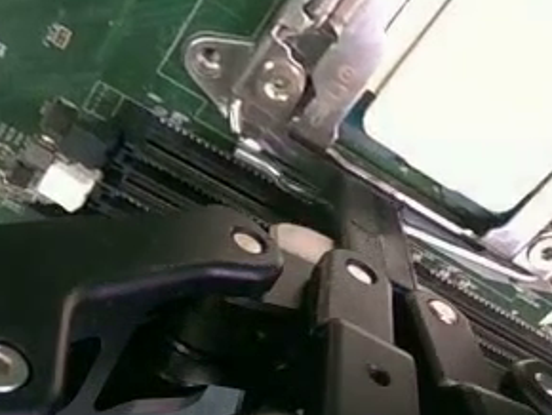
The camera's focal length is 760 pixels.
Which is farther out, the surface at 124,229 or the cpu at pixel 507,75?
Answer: the cpu at pixel 507,75
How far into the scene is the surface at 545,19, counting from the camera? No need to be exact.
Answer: 13 centimeters
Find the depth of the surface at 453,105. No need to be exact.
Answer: 14 centimeters
